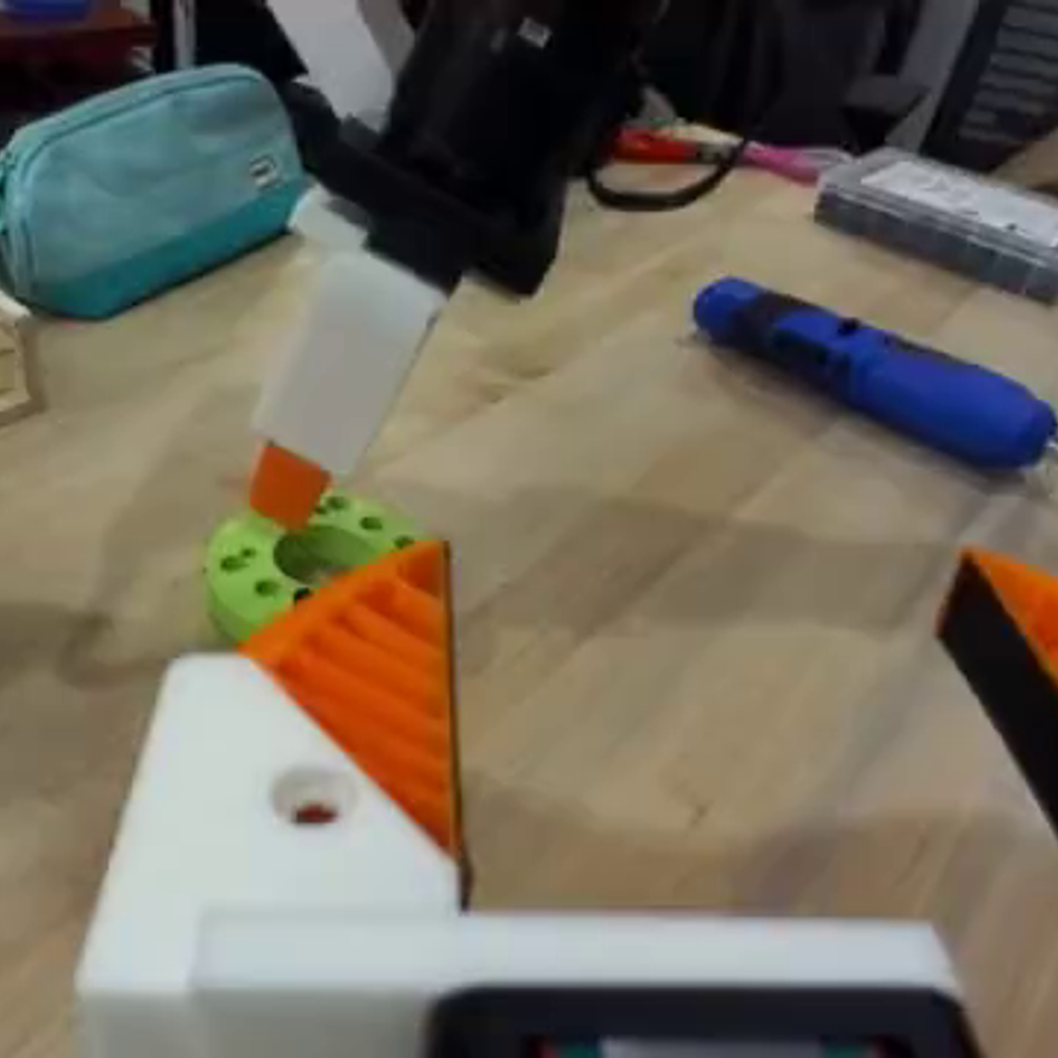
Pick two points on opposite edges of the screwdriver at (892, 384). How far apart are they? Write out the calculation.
Actual size ≈ 4.2 cm
Edge pixels: (877, 419), (911, 344)
Apparent size = √((911 - 877)² + (419 - 344)²) = 82 px
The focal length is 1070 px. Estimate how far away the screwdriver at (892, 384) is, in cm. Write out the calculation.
Distance from the camera = focal length × actual size / apparent size = 1070 × 4.2 / 82 = 54.8 cm
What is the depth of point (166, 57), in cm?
265.6
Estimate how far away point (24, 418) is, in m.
0.504
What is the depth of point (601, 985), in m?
0.084
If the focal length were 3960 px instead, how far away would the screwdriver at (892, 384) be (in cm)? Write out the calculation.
Distance from the camera = focal length × actual size / apparent size = 3960 × 4.2 / 82 = 202.8 cm
